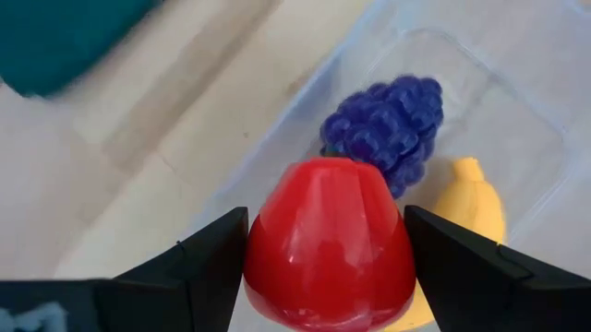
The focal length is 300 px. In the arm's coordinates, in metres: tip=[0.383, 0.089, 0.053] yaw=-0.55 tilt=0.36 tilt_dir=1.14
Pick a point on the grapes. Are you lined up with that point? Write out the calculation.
Grapes: at (388, 130)
Going straight down, the gripper lands at: (326, 218)
Offset right in the image ≈ 0.025 m
Offset up in the image ≈ 0.034 m
Image right, in the arm's axes = (cos(yaw), sin(yaw)) = (cos(-0.55), sin(-0.55)) = (0.853, -0.523)
Image up, in the arm's axes = (-sin(yaw), cos(yaw)) = (0.523, 0.853)
Move = offset right × image right + offset up × image up = 0.025 × (0.853, -0.523) + 0.034 × (0.523, 0.853) = (0.039, 0.016) m
Goal = tip + move = (0.383, 0.089) + (0.039, 0.016) = (0.422, 0.105) m
Distance to move = √(0.039² + 0.016²) = 0.042 m
Lined up (within 0.02 m)? 0.042 ≥ 0.02, so no
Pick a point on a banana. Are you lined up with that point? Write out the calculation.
Banana: at (466, 212)
Going straight down, the gripper lands at: (326, 218)
Offset right in the image ≈ 0.064 m
Offset up in the image ≈ -0.002 m
Image right, in the arm's axes = (cos(yaw), sin(yaw)) = (cos(-0.55), sin(-0.55)) = (0.853, -0.523)
Image up, in the arm's axes = (-sin(yaw), cos(yaw)) = (0.523, 0.853)
Move = offset right × image right + offset up × image up = 0.064 × (0.853, -0.523) + (-0.002) × (0.523, 0.853) = (0.054, -0.035) m
Goal = tip + move = (0.383, 0.089) + (0.054, -0.035) = (0.437, 0.054) m
Distance to move = √(0.054² + (-0.035)²) = 0.064 m
Lined up (within 0.02 m)? 0.064 ≥ 0.02, so no
